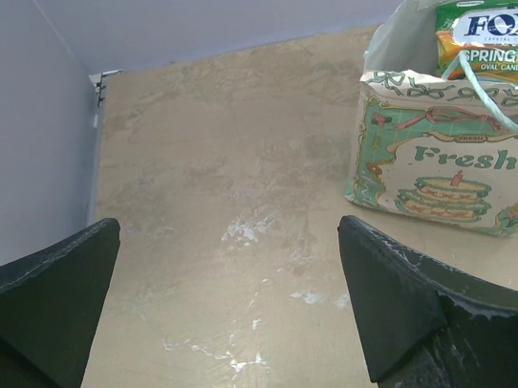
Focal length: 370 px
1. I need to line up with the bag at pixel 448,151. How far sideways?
Should be 18.9 cm to the right.
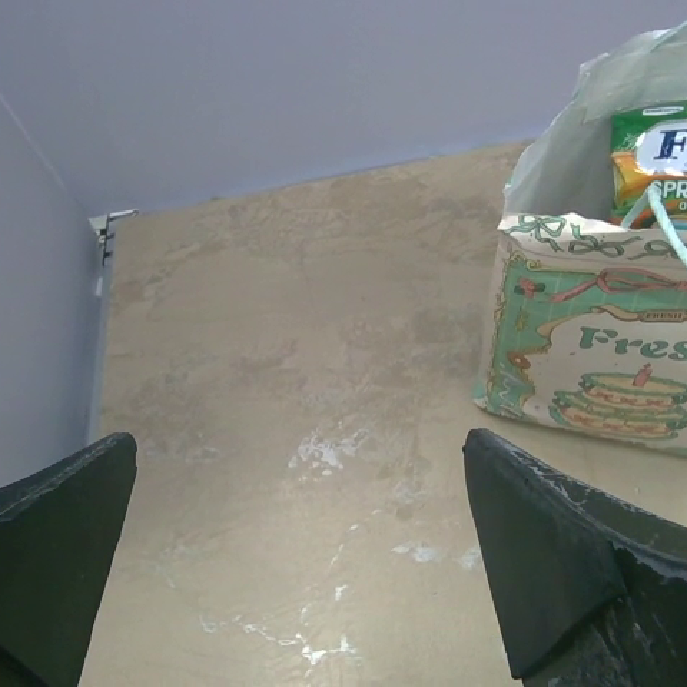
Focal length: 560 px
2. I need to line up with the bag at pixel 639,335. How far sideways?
Should be 19.4 cm to the right.
